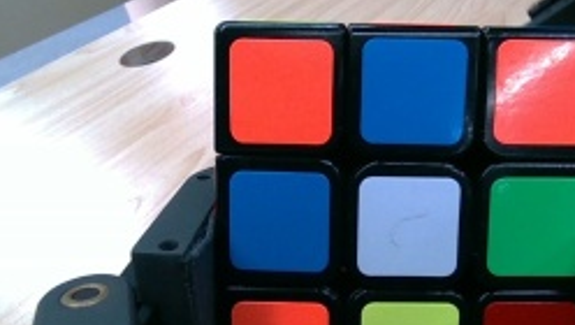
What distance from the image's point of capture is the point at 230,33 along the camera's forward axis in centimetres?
7.7

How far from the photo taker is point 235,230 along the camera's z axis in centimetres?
8.0

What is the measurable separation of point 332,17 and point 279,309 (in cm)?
40.2

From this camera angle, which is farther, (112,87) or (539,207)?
(112,87)

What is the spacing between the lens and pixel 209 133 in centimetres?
33.2

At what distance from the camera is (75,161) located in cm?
33.6

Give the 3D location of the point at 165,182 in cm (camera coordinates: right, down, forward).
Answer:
(-6.9, 1.2, 29.8)

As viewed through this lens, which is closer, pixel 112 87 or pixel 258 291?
pixel 258 291

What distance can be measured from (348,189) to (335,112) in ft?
0.039

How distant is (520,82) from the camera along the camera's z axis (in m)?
0.074

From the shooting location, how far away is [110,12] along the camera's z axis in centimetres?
170.9

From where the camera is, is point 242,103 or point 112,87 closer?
point 242,103

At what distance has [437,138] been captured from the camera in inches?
2.98

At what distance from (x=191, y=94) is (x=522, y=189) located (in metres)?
0.329

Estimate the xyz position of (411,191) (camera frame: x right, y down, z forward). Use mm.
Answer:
(19, 4, 76)

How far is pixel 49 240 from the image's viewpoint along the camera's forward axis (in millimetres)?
276

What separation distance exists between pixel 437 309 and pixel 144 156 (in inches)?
10.81

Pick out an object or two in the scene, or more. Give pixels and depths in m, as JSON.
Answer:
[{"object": "cube", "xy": [409, 205], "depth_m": 0.076}]
